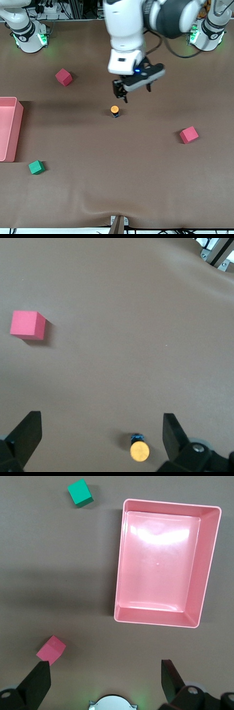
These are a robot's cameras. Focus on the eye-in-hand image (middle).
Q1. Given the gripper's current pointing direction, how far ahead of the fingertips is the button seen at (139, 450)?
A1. Approx. 0.239 metres.

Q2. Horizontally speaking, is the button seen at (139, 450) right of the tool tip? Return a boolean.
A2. True

